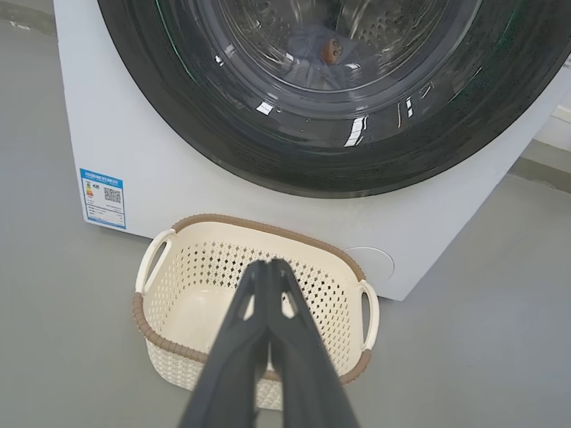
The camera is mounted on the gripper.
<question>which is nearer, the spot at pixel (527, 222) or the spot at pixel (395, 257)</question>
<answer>The spot at pixel (395, 257)</answer>
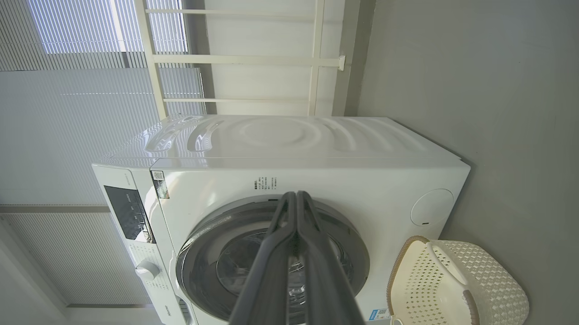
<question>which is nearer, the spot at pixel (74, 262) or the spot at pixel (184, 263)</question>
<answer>The spot at pixel (184, 263)</answer>
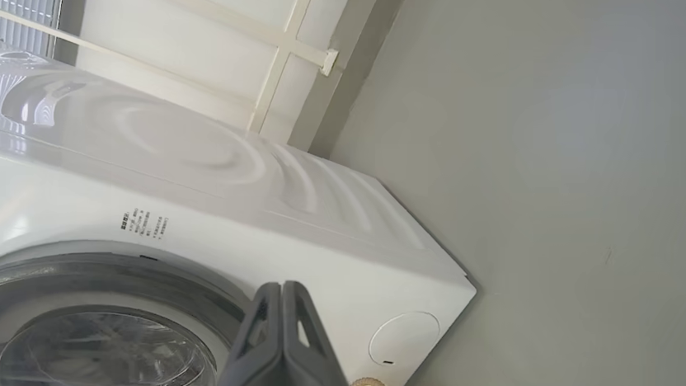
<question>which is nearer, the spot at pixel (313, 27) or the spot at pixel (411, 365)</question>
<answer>The spot at pixel (411, 365)</answer>
